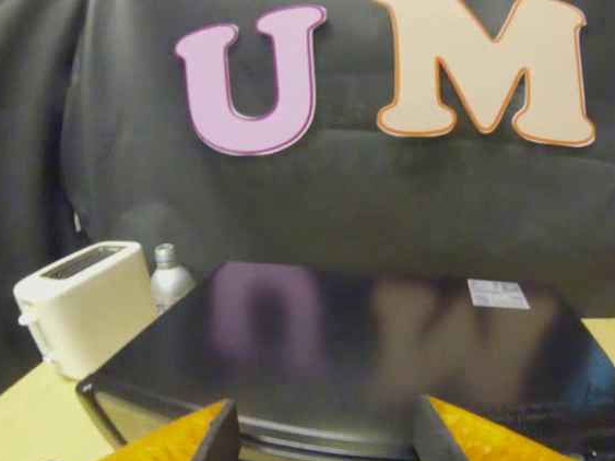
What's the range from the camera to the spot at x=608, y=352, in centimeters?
38.7
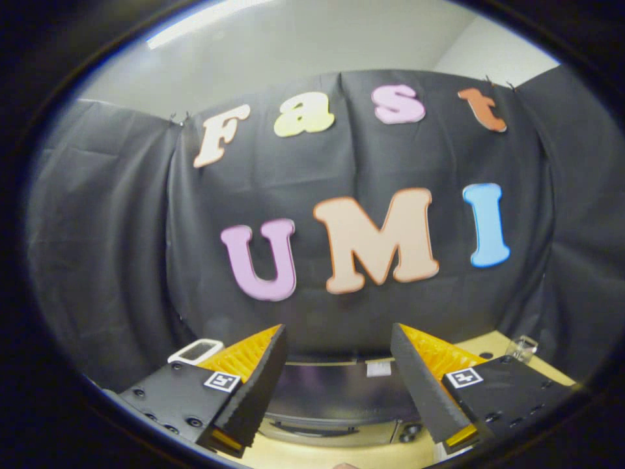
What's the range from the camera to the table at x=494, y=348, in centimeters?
42.4
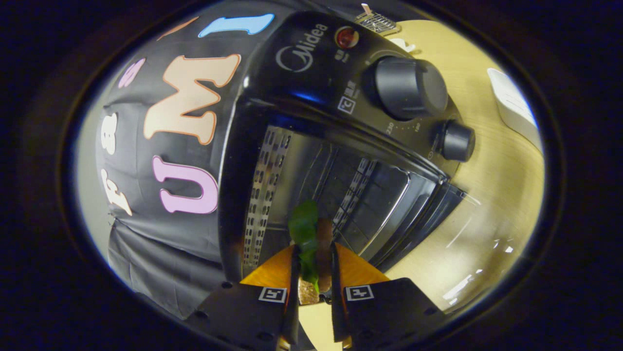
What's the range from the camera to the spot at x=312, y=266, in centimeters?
10.6
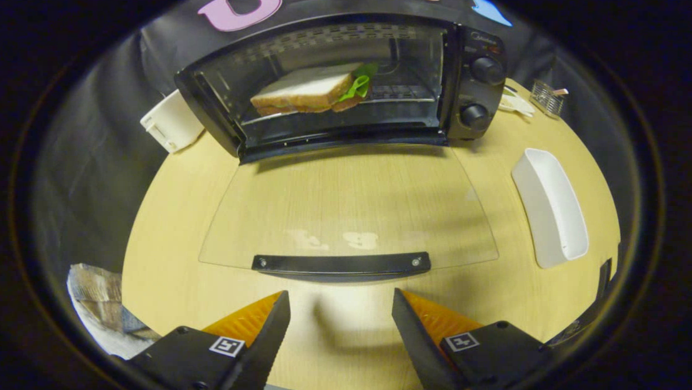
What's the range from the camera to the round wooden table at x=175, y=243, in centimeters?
22.7
